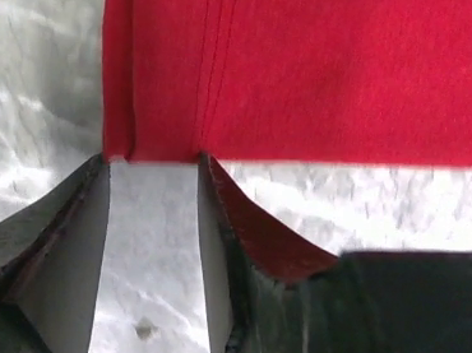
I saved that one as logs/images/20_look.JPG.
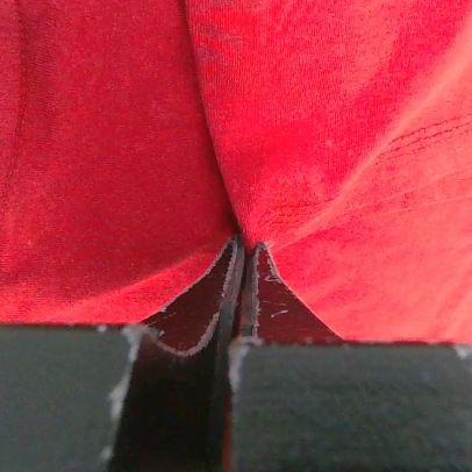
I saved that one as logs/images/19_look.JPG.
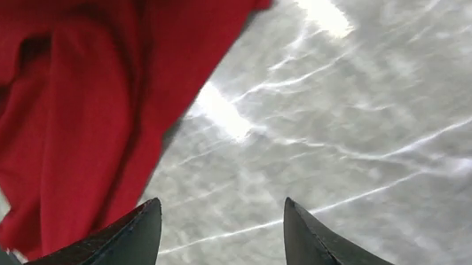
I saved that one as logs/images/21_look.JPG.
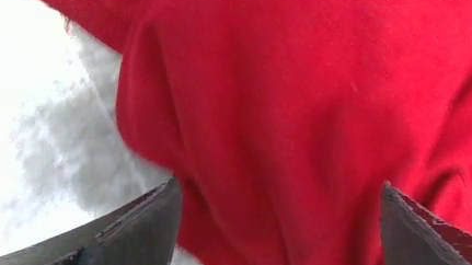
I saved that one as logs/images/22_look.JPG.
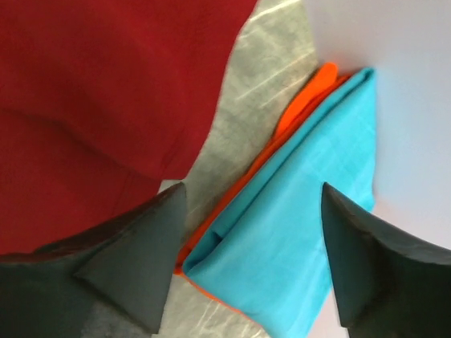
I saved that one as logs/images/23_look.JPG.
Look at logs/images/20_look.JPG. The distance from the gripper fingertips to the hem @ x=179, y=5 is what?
roughly 0.050 m
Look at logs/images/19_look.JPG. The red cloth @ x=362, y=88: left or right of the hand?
right
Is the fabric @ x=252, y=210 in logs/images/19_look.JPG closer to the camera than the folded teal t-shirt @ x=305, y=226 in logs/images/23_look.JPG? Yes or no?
yes
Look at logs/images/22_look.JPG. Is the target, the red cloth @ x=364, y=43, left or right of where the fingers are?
right
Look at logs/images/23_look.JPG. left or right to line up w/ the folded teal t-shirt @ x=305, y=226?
right
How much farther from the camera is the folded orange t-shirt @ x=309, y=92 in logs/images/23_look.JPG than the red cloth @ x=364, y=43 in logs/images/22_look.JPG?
0.095 m
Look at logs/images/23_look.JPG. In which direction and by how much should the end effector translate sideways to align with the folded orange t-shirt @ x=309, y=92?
right by 0.042 m
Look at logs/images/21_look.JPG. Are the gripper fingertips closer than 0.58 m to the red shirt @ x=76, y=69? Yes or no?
yes
